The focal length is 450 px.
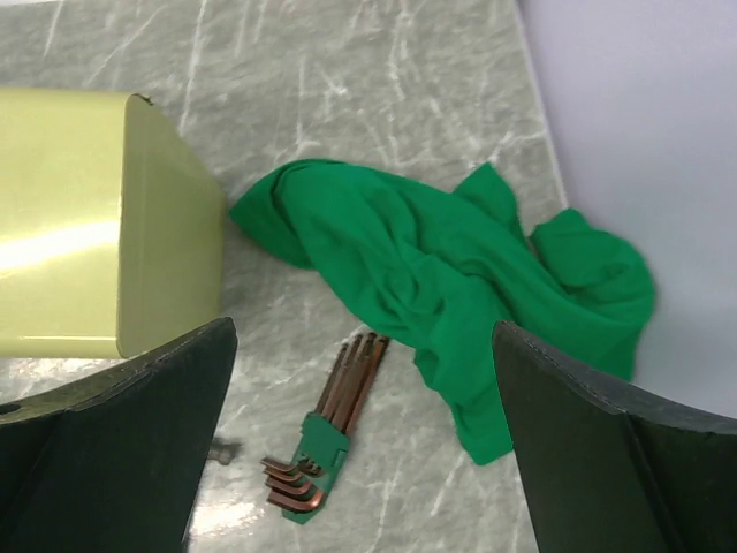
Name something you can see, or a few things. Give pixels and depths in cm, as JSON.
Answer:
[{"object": "olive-green chest", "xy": [81, 219], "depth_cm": 23.6}]

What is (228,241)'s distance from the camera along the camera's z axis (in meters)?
0.436

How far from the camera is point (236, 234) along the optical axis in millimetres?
437

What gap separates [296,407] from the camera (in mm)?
416

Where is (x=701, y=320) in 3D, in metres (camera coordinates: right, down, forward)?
(0.256, 0.037, 0.354)

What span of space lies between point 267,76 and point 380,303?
26.4cm

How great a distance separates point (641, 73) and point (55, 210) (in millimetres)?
433

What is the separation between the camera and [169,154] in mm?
298

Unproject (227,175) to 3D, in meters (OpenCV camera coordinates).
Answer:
(-0.148, -0.097, 0.446)

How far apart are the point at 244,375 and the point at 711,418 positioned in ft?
1.293

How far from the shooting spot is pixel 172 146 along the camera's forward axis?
30.2 centimetres

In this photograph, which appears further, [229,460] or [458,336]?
[229,460]

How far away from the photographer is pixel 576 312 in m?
0.375

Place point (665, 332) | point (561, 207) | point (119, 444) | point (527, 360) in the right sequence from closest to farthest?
1. point (119, 444)
2. point (527, 360)
3. point (665, 332)
4. point (561, 207)

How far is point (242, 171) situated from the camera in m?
0.448

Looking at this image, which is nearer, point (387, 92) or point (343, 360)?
point (343, 360)

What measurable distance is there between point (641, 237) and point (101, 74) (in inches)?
21.53

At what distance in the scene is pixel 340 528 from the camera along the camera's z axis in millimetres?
401
